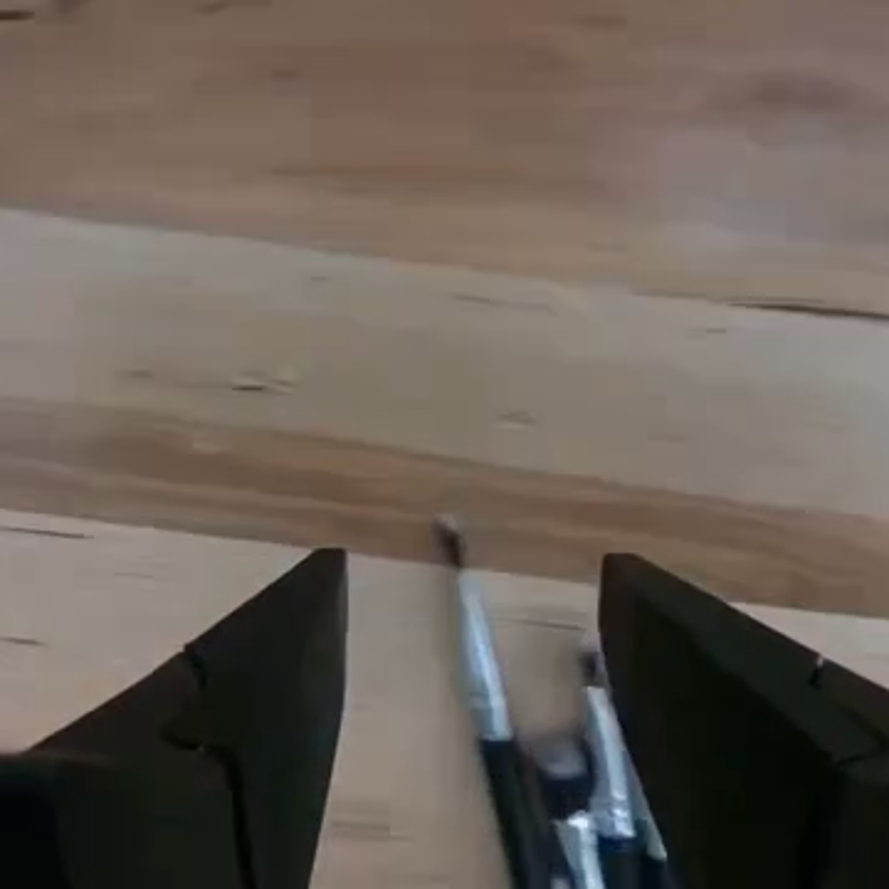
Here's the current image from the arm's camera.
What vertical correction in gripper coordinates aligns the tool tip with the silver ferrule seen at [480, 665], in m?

You'd move 0.022 m down.

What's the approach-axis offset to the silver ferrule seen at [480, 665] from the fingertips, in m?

About 0.015 m along the axis.

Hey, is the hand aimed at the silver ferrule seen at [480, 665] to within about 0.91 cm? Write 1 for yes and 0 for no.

0

